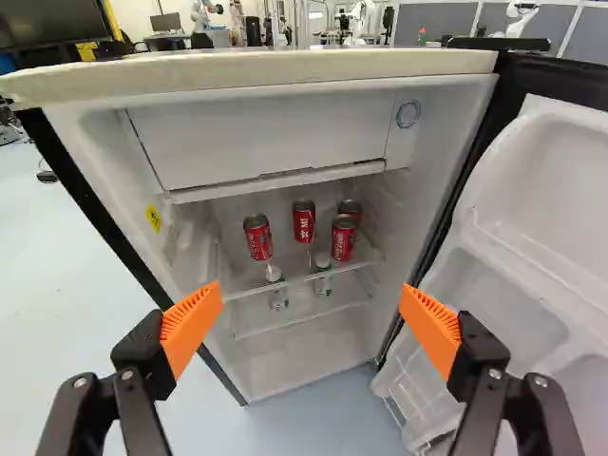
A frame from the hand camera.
Question: What's the additional depth of the shelf at (x=365, y=263) compared with the spot at (x=530, y=178), in cm? Round it.
Answer: 31cm

Question: How far away does the open fridge at (x=286, y=139) sit from the point where this was shot, in cm? Round it.
Answer: 30cm

Question: What depth does the camera see the swung-out door at (x=546, y=180) at, in cm? Round it.
Answer: 22cm

Question: From where this photo was taken, how far away is the spot at (x=481, y=75), in cm? Round it.
Answer: 24cm

